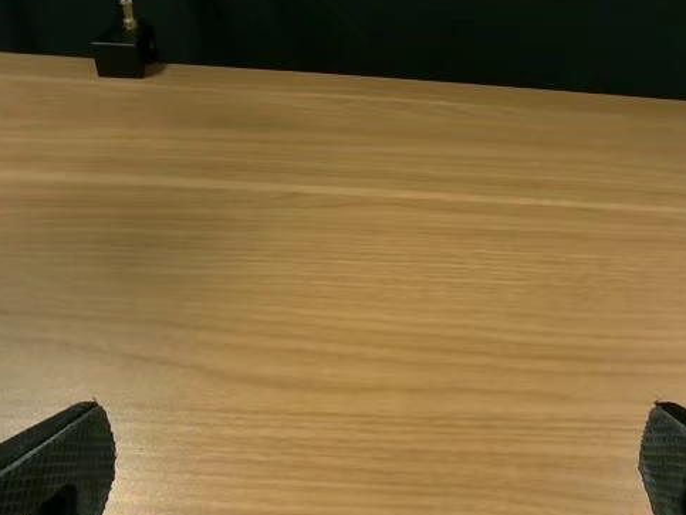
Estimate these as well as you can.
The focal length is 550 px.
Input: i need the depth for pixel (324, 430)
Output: About 25.9 cm.
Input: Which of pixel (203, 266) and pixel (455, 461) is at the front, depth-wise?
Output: Pixel (455, 461).
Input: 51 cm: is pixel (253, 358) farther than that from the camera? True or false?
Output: False.
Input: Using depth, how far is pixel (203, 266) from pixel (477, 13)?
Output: About 48.1 cm.
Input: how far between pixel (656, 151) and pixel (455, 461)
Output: About 39.0 cm.
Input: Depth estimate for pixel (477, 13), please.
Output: About 63.3 cm.
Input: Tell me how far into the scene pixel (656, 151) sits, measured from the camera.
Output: About 48.9 cm.
